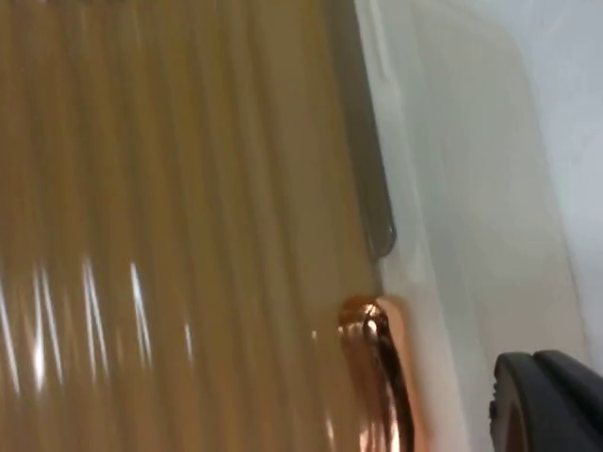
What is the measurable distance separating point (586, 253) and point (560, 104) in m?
0.060

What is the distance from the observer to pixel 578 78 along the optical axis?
22.6 cm

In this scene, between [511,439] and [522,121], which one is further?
[522,121]

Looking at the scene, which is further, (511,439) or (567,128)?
(567,128)

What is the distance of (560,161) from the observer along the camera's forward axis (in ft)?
0.763

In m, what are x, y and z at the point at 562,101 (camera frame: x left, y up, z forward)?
(-0.102, 0.054, 0.231)

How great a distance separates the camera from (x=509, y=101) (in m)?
0.242

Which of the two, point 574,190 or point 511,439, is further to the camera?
point 574,190

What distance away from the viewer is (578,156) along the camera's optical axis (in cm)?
22.8

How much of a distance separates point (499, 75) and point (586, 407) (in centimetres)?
18.1

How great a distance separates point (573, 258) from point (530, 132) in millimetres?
55

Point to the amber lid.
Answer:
(171,235)

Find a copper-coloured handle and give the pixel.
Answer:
(377, 376)

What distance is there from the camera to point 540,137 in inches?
9.48

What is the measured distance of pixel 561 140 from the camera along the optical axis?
0.761 feet

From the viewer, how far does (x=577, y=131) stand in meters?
0.228

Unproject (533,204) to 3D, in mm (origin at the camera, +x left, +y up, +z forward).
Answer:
(-92, 13, 235)

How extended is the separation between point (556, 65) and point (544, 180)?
0.150 feet

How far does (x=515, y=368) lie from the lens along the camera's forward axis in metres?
0.108
